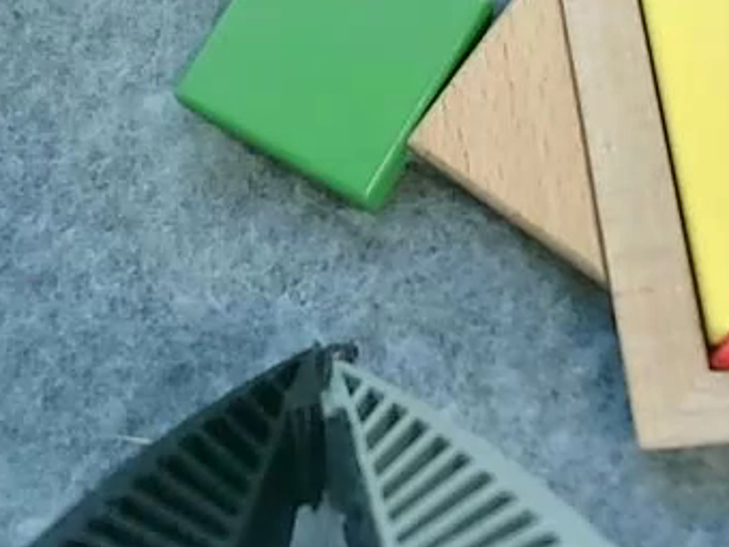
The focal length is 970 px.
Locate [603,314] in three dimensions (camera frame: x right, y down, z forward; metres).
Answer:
(0.034, 0.006, 0.140)

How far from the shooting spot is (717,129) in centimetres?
12.9

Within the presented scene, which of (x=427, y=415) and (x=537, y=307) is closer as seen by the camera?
(x=427, y=415)

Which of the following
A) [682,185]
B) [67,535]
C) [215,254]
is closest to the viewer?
[67,535]

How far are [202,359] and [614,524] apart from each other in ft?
0.217

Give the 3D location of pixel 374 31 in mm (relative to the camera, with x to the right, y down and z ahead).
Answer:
(1, -36, 143)

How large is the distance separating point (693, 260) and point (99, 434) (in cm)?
9.4

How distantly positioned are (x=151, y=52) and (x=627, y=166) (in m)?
0.082

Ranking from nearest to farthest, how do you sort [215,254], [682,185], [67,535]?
[67,535] → [682,185] → [215,254]

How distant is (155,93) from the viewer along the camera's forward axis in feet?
0.533

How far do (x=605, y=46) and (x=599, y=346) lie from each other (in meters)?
0.042

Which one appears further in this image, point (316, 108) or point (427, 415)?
point (316, 108)

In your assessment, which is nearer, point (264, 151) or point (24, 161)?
point (264, 151)

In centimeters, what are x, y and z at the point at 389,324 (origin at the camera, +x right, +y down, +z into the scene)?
(0.4, 0.8, 14.8)

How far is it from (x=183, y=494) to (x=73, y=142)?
0.084 metres

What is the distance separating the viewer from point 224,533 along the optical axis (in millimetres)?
99

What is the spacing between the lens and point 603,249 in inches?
5.21

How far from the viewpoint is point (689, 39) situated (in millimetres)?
131

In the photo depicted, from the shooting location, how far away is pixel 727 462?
0.438ft

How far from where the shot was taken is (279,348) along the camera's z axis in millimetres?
151

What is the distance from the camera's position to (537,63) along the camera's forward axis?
0.452 ft

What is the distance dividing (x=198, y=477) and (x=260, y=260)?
55 millimetres

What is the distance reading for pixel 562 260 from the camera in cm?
14.3
